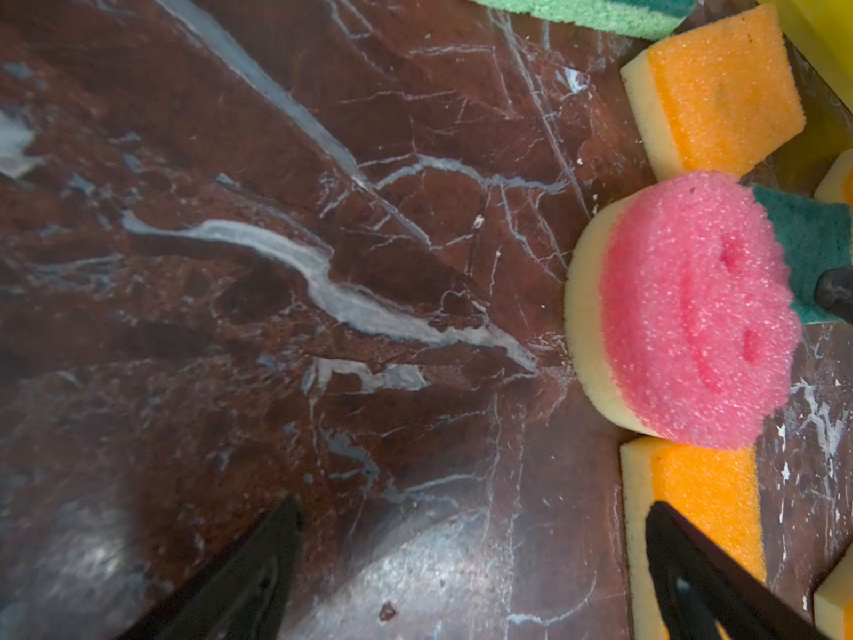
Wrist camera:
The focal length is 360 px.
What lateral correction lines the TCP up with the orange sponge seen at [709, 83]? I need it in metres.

0.11 m right or so.

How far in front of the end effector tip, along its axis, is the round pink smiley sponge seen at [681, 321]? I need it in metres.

0.05 m from the fingertips.

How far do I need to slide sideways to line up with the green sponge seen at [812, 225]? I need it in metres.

Probably 0.20 m right.

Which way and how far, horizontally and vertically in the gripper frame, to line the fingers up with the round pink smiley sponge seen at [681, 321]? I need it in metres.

It's 0.07 m right and 0.03 m up.

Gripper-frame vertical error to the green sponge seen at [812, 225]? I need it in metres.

Target offset 0.04 m up.

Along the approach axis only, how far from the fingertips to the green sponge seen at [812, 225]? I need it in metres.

It's 0.14 m.

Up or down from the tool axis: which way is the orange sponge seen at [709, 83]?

Move up.

